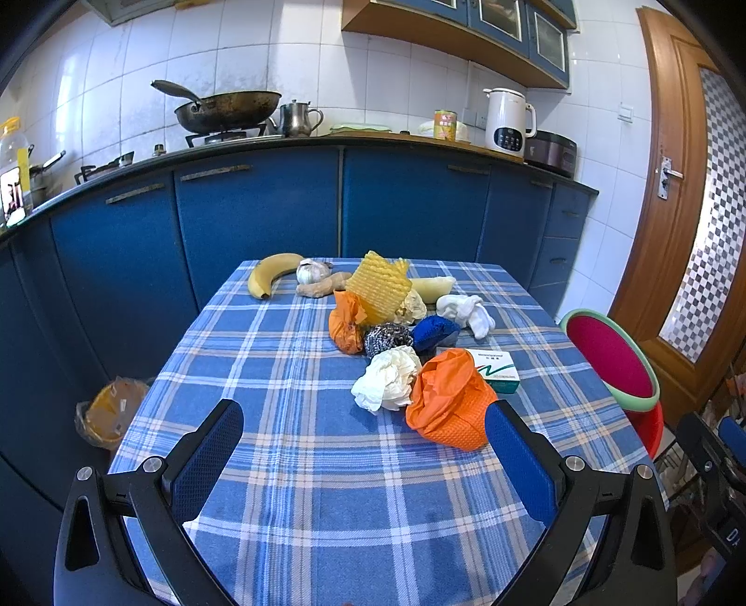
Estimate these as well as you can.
[request] Does the white tissue wad fail to be farther from the lens than the banana?
A) no
B) yes
[reply] B
[request] Switching this landscape shot to portrait by rotating it 90 degrees to the right, is the steel scourer below or above the banana?
A) above
B) below
[reply] B
[request] For a person facing the camera, which one is on their right, the banana or the white rag?
A) the white rag
B) the banana
[reply] B
